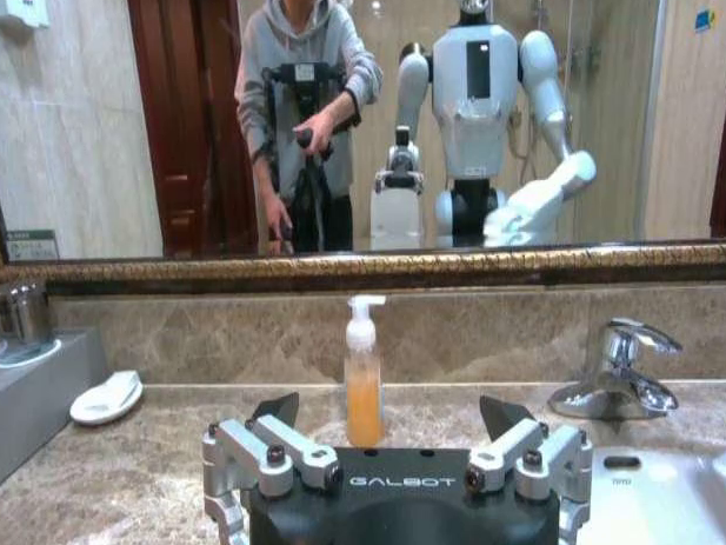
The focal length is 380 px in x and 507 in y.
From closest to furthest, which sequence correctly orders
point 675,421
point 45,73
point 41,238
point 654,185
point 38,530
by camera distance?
point 38,530 → point 675,421 → point 41,238 → point 45,73 → point 654,185

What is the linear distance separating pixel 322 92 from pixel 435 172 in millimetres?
714

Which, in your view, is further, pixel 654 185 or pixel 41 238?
pixel 654 185

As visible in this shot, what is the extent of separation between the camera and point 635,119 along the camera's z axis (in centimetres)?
179.2

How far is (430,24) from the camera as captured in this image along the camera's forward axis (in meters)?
2.246

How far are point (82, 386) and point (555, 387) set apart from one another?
63.8 centimetres

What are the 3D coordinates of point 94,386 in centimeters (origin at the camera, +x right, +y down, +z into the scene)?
(-37.4, 12.0, 53.5)

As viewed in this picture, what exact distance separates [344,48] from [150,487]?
3.560 feet

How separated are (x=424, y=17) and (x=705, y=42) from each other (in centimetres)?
134.6

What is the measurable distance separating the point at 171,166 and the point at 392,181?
1.122 metres

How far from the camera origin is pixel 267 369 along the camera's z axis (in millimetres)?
538

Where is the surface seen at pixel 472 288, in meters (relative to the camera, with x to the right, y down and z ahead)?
(0.145, 0.016, 0.495)

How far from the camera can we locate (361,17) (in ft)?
7.115

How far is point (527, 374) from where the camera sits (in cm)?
50.5

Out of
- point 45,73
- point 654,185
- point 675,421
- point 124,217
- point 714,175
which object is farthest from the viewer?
point 654,185

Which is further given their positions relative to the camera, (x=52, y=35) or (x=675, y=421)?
(x=52, y=35)

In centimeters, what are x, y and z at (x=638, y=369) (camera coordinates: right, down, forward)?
(36.4, 9.6, 48.6)

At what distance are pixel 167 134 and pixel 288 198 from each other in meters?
0.662

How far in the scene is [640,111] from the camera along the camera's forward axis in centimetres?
176.3

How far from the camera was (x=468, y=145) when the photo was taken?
0.997m

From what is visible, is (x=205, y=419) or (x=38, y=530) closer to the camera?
(x=38, y=530)

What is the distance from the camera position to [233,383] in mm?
546

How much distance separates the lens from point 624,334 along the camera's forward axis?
1.320 feet
